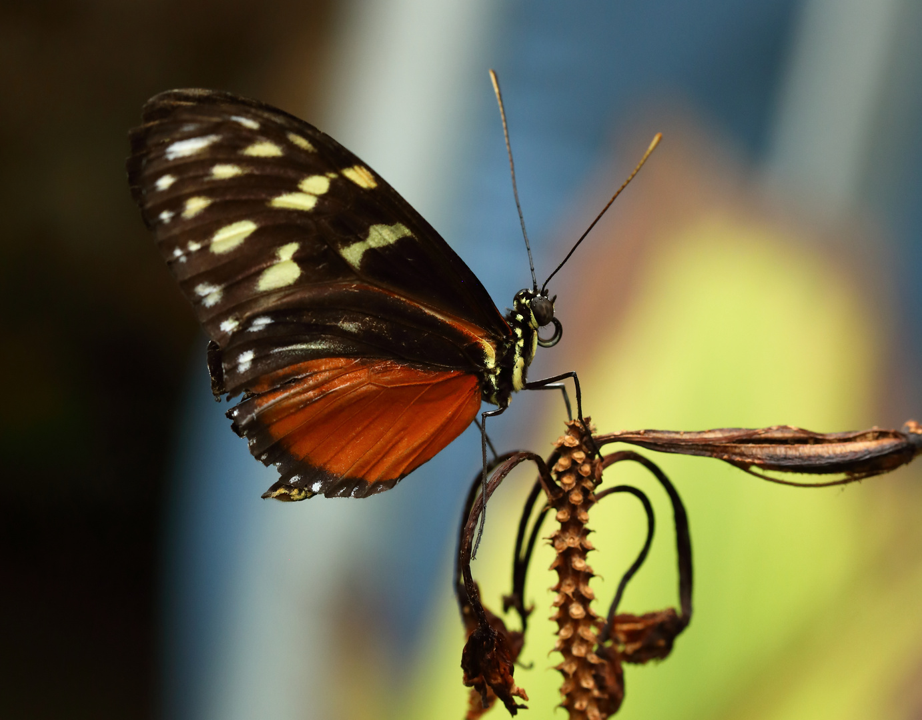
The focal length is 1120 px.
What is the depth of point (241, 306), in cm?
10.2
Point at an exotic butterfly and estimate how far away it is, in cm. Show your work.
Location: (323, 296)
Edges: (149, 101), (451, 436)
Span in pixels = √((451 - 149)² + (436 - 101)²) = 451 px
Physical span ≈ 4.2 cm
Distance from the camera = focal length × physical span / span in pixels = 1120 × 4.2 / 451 = 10.4 cm
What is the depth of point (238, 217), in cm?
10.2
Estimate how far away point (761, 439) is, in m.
0.088
